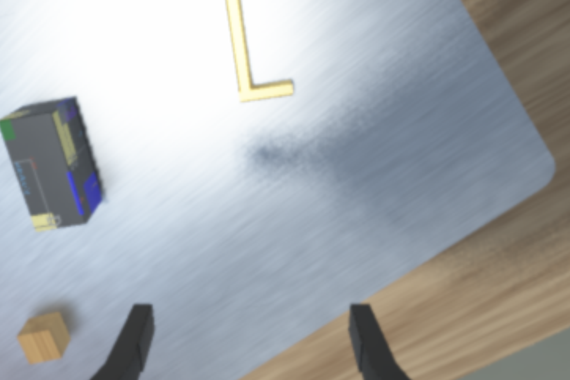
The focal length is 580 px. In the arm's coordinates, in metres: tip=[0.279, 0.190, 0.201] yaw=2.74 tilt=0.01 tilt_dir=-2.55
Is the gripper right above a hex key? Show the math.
Hex key: pixel (240, 37)
Spot straight below the gripper: (252, 145)
Gap right in the picture ~ -0.007 m
Gap up in the picture ~ 0.064 m
Picture right, in the arm's axes = (cos(yaw), sin(yaw)) = (cos(2.74), sin(2.74)) = (-0.920, 0.391)
Picture up, in the arm's axes = (-sin(yaw), cos(yaw)) = (-0.391, -0.920)
Move = gap right * picture right + gap up * picture up = -0.007 * (-0.920, 0.391) + 0.064 * (-0.391, -0.920) = (-0.019, -0.062) m
Target = tip + move = (0.279, 0.190) + (-0.019, -0.062) = (0.260, 0.128) m
Distance to move = sqrt((-0.019)**2 + (-0.062)**2) = 0.065 m
Lined up (within 0.02 m)? 0.065 >= 0.02, so no
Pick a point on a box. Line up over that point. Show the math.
Box: pixel (51, 163)
Spot straight below the gripper: (252, 145)
Gap right in the picture ~ -0.114 m
Gap up in the picture ~ 0.003 m
Picture right, in the arm's axes = (cos(yaw), sin(yaw)) = (cos(2.74), sin(2.74)) = (-0.920, 0.391)
Picture up, in the arm's axes = (-sin(yaw), cos(yaw)) = (-0.391, -0.920)
Move = gap right * picture right + gap up * picture up = -0.114 * (-0.920, 0.391) + 0.003 * (-0.391, -0.920) = (0.104, -0.047) m
Target = tip + move = (0.279, 0.190) + (0.104, -0.047) = (0.383, 0.143) m
Distance to move = sqrt(0.104**2 + (-0.047)**2) = 0.114 m
Already lined up (within 0.02 m)? 0.114 >= 0.02, so no
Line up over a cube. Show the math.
Cube: pixel (44, 338)
Spot straight below the gripper: (252, 145)
Gap right in the picture ~ -0.144 m
Gap up in the picture ~ -0.126 m
Picture right, in the arm's axes = (cos(yaw), sin(yaw)) = (cos(2.74), sin(2.74)) = (-0.920, 0.391)
Picture up, in the arm's axes = (-sin(yaw), cos(yaw)) = (-0.391, -0.920)
Move = gap right * picture right + gap up * picture up = -0.144 * (-0.920, 0.391) + (-0.126) * (-0.391, -0.920) = (0.182, 0.060) m
Target = tip + move = (0.279, 0.190) + (0.182, 0.060) = (0.461, 0.250) m
Distance to move = sqrt(0.182**2 + 0.060**2) = 0.192 m
Already lined up (within 0.02 m)? 0.192 >= 0.02, so no
